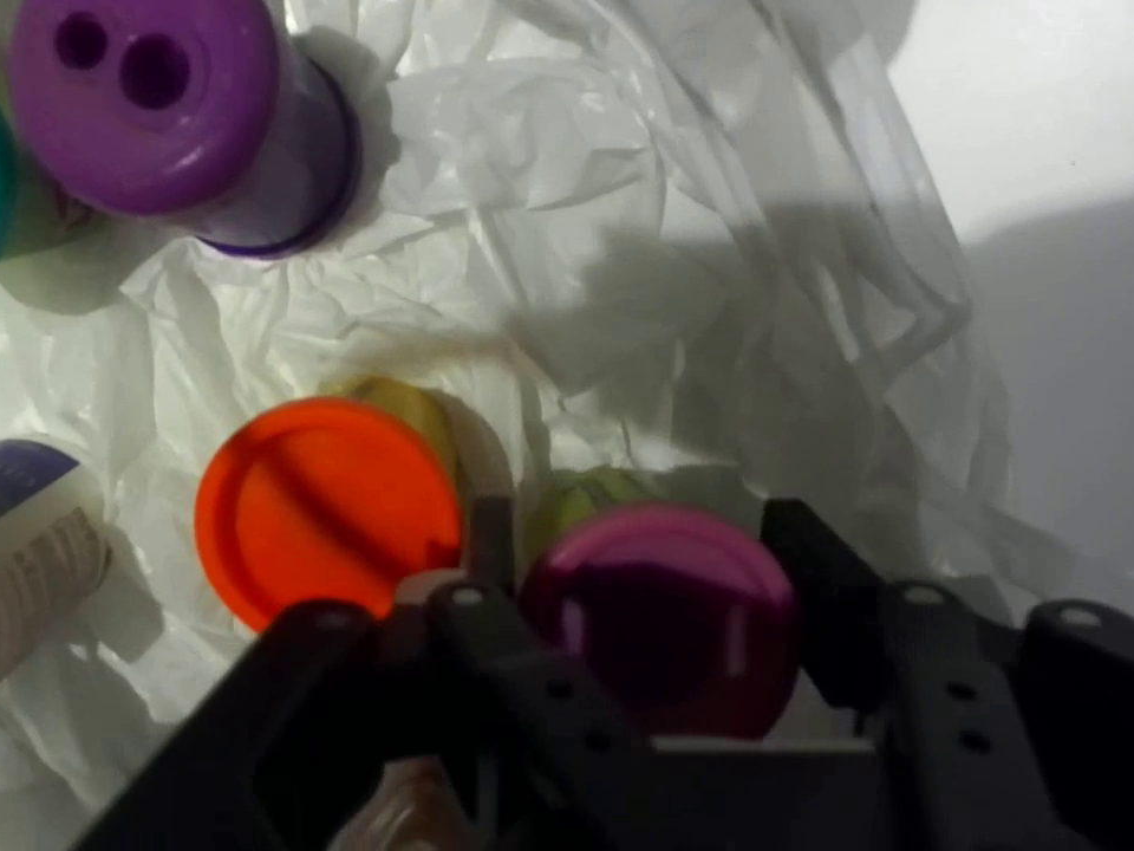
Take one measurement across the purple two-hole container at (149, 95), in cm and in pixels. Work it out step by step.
True size ≈ 6.5 cm
Edges: (17, 128), (358, 128)
Apparent size = 358 - 17 = 341 px
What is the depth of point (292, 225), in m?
0.18
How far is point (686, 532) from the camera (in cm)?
14.3
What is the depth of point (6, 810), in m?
0.19
